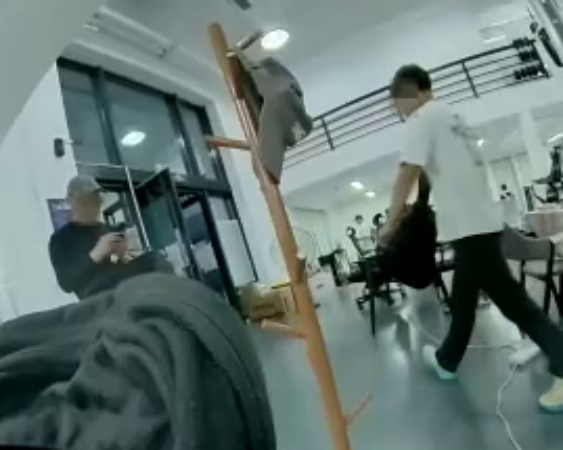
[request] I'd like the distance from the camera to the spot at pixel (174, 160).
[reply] 517 centimetres from the camera.
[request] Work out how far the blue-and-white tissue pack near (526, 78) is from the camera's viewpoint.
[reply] I don't see the blue-and-white tissue pack anywhere in the frame.
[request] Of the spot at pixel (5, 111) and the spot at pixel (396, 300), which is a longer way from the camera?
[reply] My answer is the spot at pixel (396, 300).
